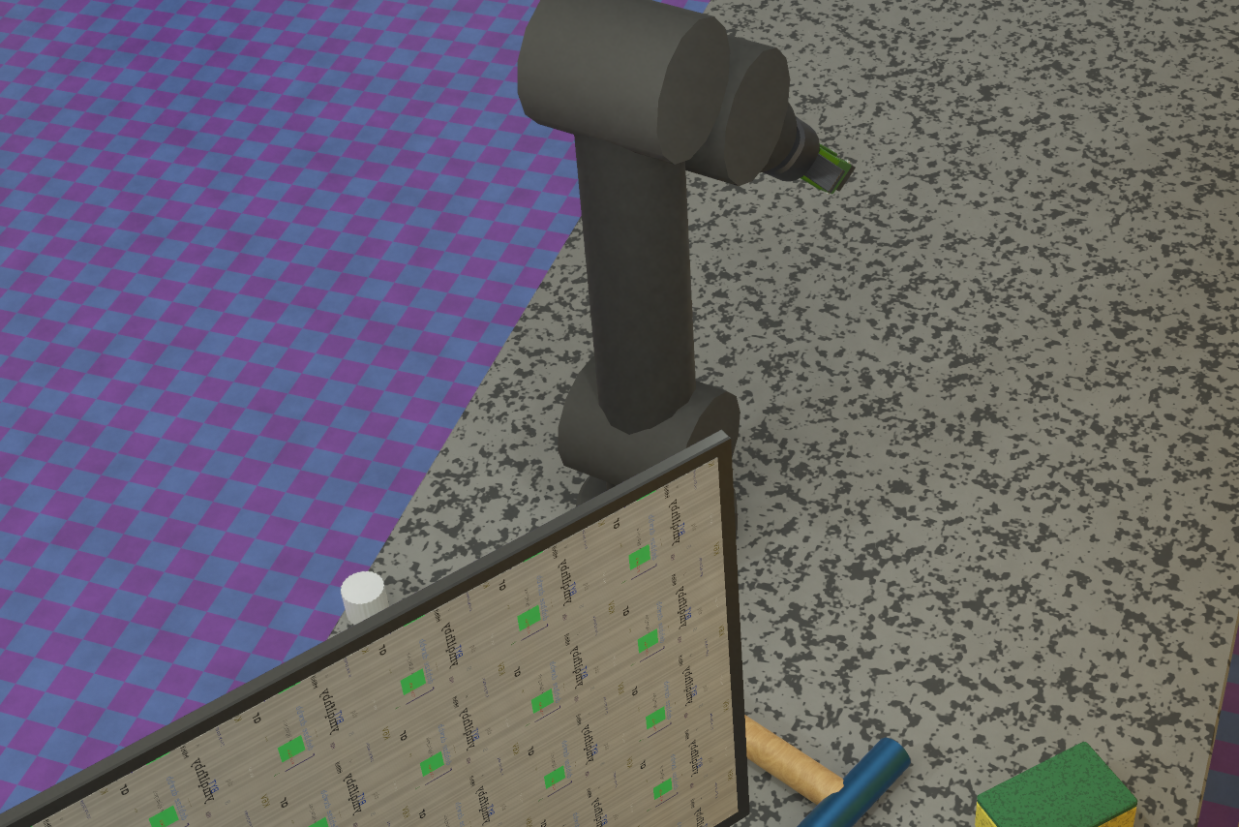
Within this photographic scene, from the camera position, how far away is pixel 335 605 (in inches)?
97.63

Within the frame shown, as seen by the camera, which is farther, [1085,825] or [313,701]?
[1085,825]

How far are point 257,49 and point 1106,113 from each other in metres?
1.808

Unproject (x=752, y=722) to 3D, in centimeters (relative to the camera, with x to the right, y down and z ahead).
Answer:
(9.4, 21.9, 143.8)

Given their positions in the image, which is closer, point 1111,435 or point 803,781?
point 803,781

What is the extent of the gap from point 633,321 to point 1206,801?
1.104m

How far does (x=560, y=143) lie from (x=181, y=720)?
2282mm

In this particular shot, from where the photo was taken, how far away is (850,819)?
1380mm

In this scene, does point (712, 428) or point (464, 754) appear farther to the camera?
point (712, 428)

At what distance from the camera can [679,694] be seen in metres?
1.128

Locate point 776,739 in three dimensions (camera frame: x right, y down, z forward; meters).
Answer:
(0.111, 0.229, 1.425)

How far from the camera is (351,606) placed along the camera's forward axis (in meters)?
1.546

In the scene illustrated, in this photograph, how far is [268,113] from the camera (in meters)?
3.244

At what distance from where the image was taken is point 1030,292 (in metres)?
1.781

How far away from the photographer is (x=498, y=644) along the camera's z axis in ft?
3.308

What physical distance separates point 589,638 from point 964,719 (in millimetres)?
495

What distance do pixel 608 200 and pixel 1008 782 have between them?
47.6cm

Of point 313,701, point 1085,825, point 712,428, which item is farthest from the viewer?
point 712,428

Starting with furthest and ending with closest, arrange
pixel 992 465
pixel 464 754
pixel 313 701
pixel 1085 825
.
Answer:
1. pixel 992 465
2. pixel 1085 825
3. pixel 464 754
4. pixel 313 701

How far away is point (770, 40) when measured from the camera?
209.3 cm

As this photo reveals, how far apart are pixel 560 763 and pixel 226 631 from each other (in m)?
1.437

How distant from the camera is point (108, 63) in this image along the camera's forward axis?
3.384 meters

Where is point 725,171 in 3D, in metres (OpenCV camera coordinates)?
(0.071, -0.163, 1.366)
